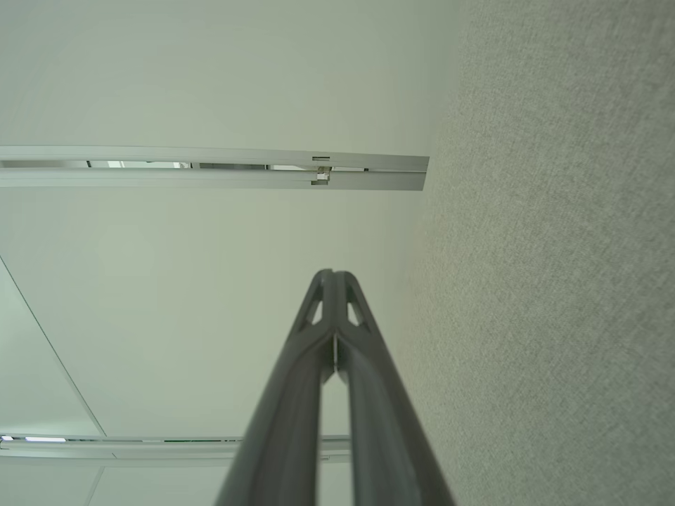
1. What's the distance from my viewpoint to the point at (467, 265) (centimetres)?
28.2 centimetres
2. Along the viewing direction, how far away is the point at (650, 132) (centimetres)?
13.3 centimetres
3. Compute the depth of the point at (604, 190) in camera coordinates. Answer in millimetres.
154 millimetres
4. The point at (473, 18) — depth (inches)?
11.1 inches
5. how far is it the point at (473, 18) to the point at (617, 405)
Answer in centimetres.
28.9 centimetres
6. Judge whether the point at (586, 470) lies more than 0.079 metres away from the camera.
yes
